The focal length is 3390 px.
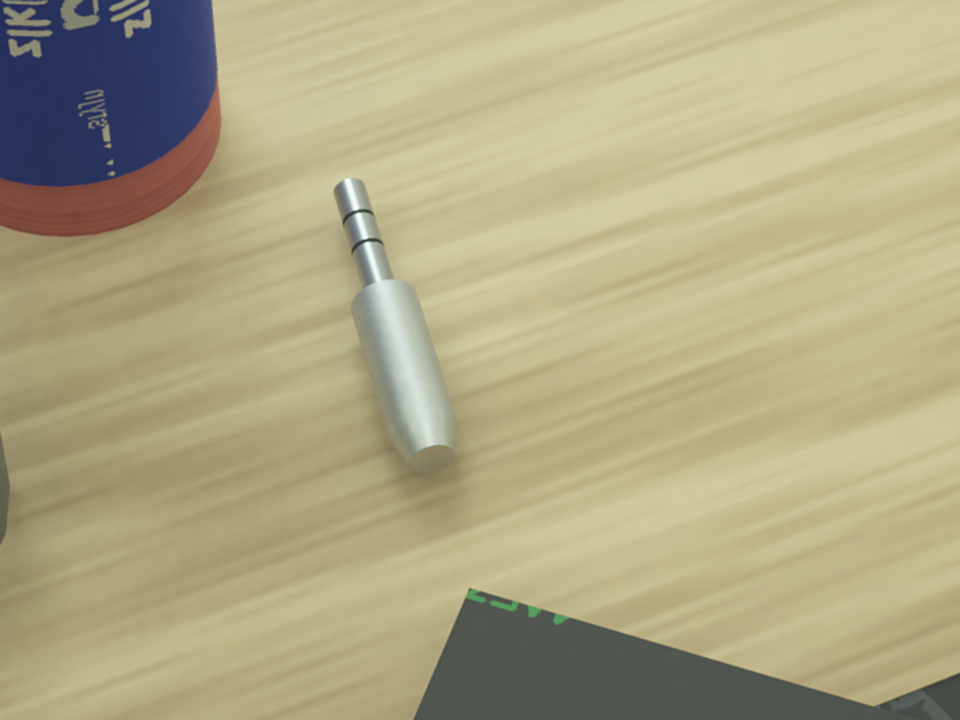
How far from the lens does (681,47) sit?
690 mm

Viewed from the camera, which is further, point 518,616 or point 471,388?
point 471,388

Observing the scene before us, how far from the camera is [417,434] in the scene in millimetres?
615

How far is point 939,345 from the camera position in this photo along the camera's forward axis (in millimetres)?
643

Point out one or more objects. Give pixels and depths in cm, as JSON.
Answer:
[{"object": "plug", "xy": [396, 343], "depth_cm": 62.6}]

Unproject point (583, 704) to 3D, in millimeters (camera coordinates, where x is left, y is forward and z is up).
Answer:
(-18, 582, -59)

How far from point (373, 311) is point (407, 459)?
32 millimetres

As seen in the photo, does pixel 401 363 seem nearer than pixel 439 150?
Yes

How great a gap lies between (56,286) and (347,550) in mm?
84

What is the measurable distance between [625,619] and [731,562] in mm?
23

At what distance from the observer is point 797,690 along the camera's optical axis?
1.917ft

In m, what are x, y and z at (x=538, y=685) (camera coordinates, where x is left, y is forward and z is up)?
(-0.010, 0.585, -0.056)

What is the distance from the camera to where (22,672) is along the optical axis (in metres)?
0.597

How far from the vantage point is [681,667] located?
1.926ft

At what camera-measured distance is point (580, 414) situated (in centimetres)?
63.2

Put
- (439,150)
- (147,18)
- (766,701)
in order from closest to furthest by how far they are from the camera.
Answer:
(766,701), (147,18), (439,150)

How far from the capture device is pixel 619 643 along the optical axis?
59.0 cm

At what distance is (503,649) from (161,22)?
0.134 m
